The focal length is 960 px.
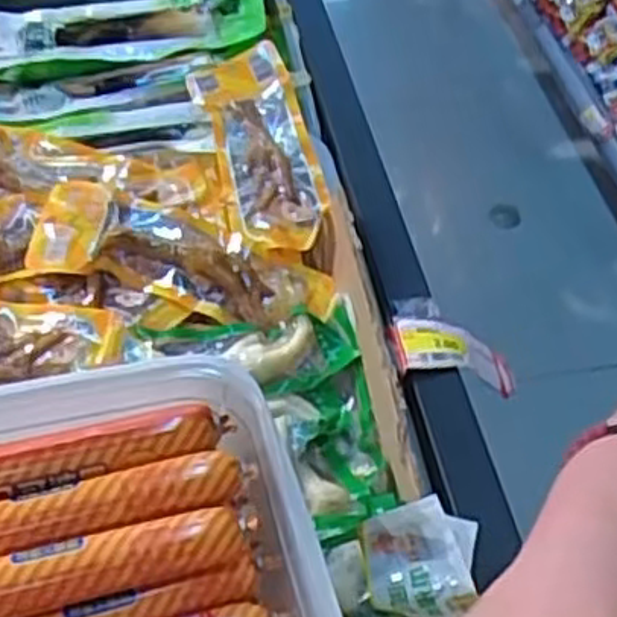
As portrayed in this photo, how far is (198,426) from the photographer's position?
0.43 metres

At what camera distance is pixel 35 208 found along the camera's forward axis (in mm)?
646

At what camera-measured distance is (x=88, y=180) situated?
26.25 inches

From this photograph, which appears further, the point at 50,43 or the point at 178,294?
the point at 50,43

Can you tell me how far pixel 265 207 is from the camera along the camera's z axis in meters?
0.67

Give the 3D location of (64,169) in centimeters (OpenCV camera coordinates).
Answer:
(-17.4, -10.0, 68.4)

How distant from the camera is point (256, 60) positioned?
2.444ft

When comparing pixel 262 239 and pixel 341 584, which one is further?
pixel 262 239

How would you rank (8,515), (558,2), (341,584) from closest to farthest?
(8,515), (341,584), (558,2)

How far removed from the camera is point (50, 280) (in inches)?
24.22

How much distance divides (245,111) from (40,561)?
42.7 centimetres

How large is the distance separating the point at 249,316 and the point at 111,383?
0.18m

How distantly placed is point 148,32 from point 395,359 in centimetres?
43.3

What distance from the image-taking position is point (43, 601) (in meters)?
0.39

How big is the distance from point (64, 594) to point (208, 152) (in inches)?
15.63

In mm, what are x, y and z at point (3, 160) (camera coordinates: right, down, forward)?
(-217, -106, 681)

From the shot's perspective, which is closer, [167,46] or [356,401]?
[356,401]

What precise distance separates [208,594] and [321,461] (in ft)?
0.57

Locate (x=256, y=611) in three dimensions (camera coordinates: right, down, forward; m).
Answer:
(-0.022, 0.127, 0.410)

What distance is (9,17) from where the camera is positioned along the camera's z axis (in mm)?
874

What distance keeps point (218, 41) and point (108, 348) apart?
370 mm

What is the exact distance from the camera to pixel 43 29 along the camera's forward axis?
0.87 metres

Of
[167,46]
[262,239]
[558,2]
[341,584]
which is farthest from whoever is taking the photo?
[558,2]
